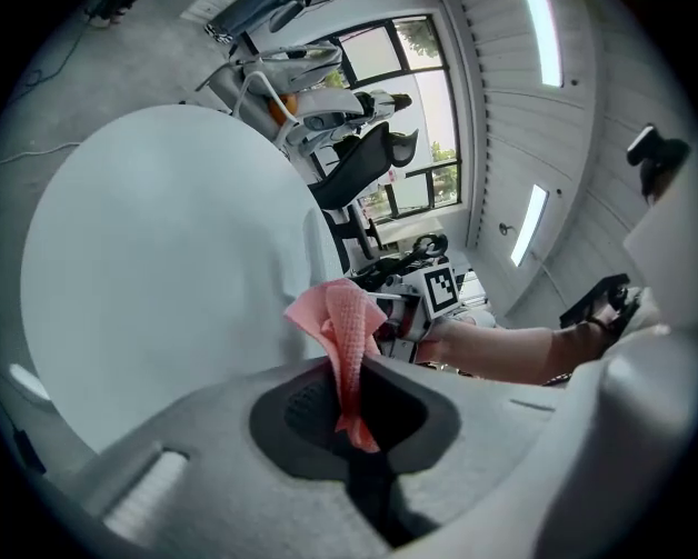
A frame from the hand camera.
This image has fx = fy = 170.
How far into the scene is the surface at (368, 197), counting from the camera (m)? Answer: 3.307 m
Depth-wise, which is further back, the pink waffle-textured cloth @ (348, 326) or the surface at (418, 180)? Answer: the surface at (418, 180)
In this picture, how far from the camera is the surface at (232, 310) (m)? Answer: 0.147 m
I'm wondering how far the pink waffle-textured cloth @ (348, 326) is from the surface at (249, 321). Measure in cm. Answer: 12.6 cm
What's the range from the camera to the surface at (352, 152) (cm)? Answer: 64.3 cm
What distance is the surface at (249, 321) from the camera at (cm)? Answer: 16.3 cm
